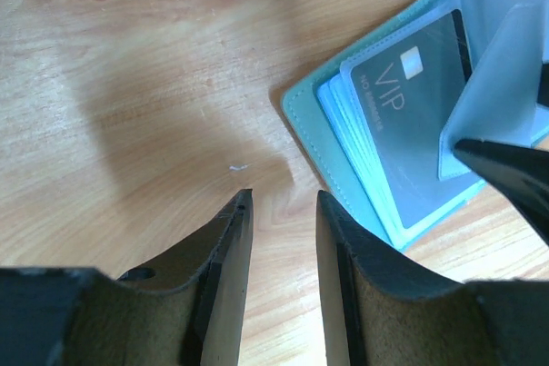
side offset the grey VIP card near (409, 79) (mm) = right by 50
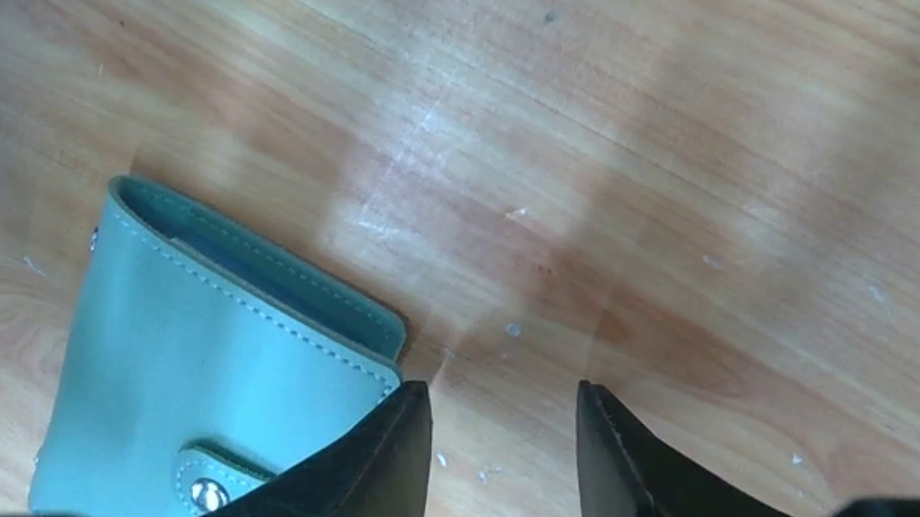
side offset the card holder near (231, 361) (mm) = left by 54
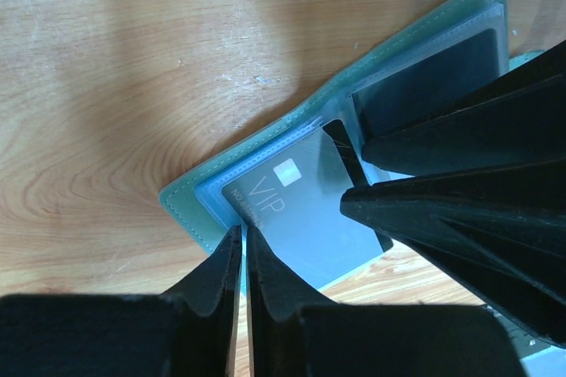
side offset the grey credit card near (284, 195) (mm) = right by 18
